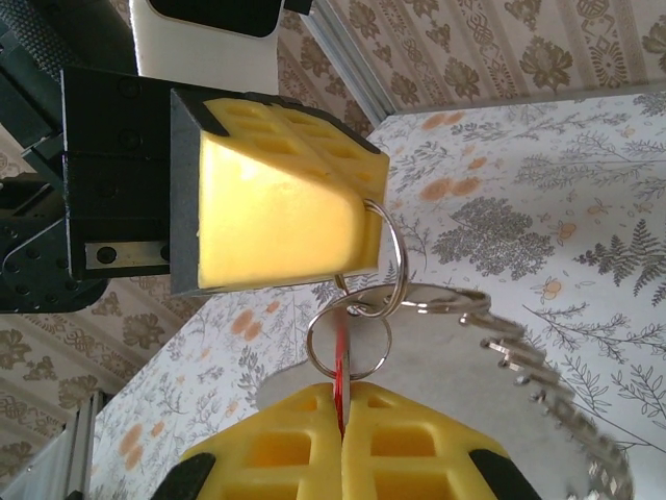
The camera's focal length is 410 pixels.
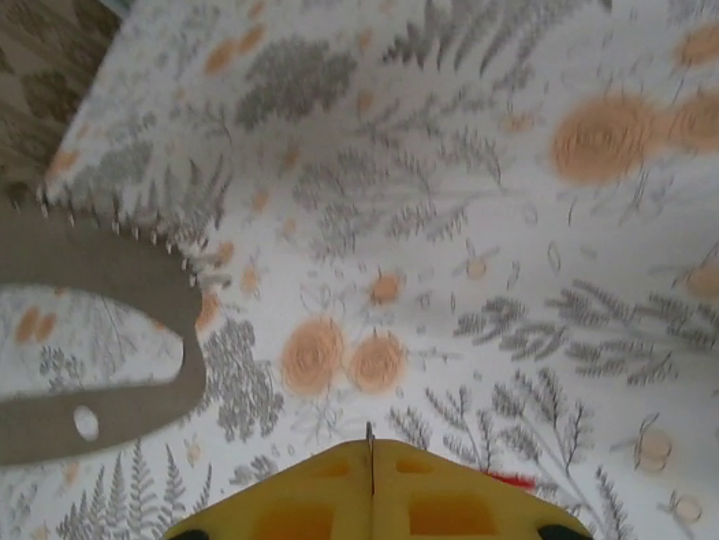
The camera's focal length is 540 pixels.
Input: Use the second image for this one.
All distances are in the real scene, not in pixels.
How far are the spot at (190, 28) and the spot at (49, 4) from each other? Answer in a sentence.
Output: The actual distance between the spot at (190, 28) and the spot at (49, 4) is close to 28.3 cm.
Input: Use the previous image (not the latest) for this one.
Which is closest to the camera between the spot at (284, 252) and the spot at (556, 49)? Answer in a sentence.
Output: Of the spot at (284, 252) and the spot at (556, 49), the lower depth value goes to the spot at (284, 252).
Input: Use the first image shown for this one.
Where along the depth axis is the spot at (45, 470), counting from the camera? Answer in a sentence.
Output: From the lens, the spot at (45, 470) is about 60.6 cm away.
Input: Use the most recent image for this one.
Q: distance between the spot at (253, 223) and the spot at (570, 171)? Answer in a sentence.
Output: Going straight from the spot at (253, 223) to the spot at (570, 171) covers 20.3 cm.
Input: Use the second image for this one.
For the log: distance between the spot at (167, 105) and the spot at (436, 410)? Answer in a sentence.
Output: The actual distance between the spot at (167, 105) and the spot at (436, 410) is close to 41.5 cm.
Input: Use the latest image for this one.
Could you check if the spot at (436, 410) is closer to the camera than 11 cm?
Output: No.
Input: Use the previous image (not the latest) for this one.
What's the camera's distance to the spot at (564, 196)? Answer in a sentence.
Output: The distance between the camera and the spot at (564, 196) comes out to 35.6 cm.
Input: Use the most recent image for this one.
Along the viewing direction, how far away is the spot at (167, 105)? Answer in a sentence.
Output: Relative to the camera, the spot at (167, 105) sits at a depth of 50.7 cm.
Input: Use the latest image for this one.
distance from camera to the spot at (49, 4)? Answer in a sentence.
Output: The photo places the spot at (49, 4) at a depth of 68.8 cm.
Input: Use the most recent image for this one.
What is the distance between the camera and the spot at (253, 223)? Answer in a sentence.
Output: The camera sees the spot at (253, 223) at a depth of 35.3 cm.
